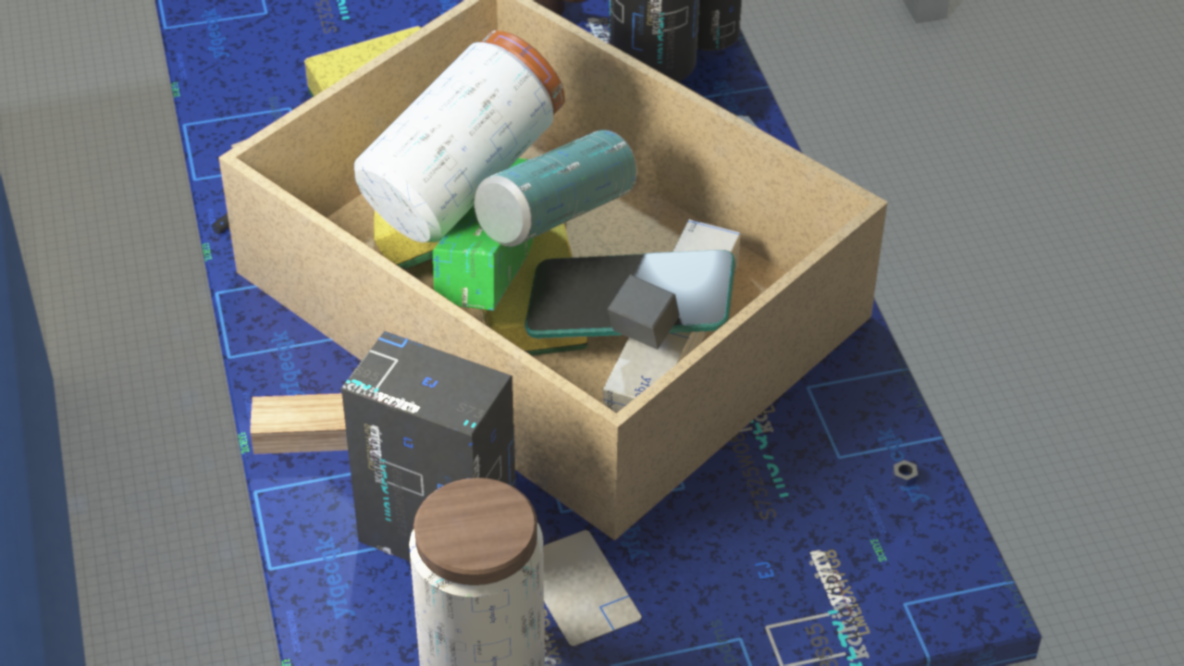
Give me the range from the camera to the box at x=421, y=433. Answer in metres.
1.38 m.

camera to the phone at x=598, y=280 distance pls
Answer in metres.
1.60 m.

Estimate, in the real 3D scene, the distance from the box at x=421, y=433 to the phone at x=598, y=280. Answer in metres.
0.27 m.

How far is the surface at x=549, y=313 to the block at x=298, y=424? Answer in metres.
0.20 m.

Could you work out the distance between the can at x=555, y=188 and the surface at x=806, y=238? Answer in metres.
0.22 m.

